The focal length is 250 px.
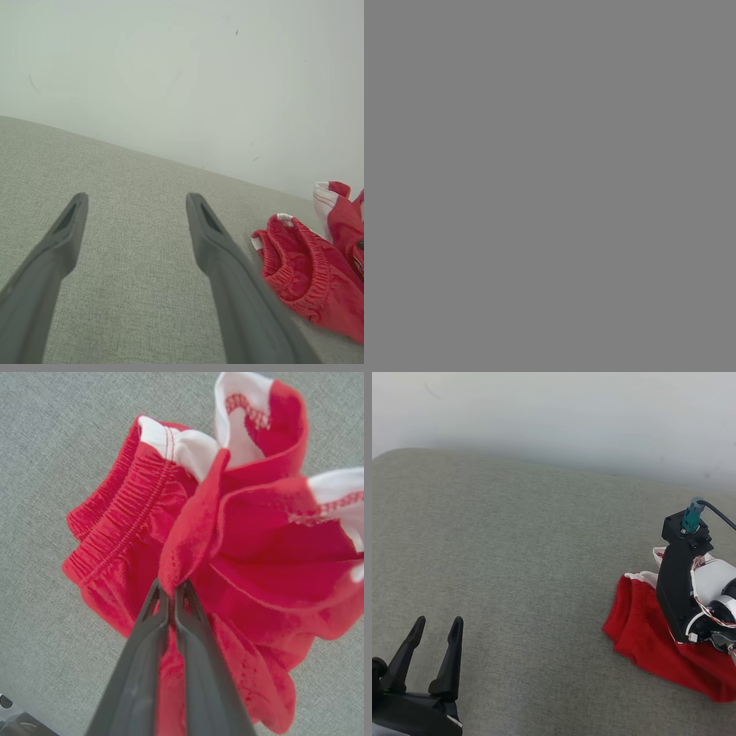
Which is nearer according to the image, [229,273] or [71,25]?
[229,273]

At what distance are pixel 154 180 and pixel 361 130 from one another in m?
0.548

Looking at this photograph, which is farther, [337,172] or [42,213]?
[337,172]

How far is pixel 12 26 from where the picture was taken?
0.421 metres

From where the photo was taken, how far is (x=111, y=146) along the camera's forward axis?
0.427 m

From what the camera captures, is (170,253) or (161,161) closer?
(170,253)

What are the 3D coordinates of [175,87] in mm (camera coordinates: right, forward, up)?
(-14, 531, 204)

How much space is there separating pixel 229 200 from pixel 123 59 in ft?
1.150

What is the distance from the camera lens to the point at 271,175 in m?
0.683

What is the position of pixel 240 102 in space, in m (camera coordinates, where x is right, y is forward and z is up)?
(0.126, 0.569, 0.175)

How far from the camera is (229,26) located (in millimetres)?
485

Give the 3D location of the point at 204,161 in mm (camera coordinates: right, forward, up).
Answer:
(53, 638, 52)

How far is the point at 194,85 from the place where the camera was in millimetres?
535

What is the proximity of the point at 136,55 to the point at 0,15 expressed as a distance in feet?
0.925

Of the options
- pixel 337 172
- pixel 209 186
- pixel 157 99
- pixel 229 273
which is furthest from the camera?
pixel 337 172

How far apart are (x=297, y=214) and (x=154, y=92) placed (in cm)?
36.1

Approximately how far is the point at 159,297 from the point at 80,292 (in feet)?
0.223

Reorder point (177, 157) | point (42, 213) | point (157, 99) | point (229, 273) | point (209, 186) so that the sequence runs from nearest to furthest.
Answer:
point (229, 273), point (42, 213), point (209, 186), point (157, 99), point (177, 157)

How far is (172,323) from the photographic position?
203 mm

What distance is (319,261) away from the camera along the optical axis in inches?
9.99

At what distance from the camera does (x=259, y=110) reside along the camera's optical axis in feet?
1.915

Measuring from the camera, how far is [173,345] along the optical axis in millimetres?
191

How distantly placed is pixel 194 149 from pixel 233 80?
173 millimetres
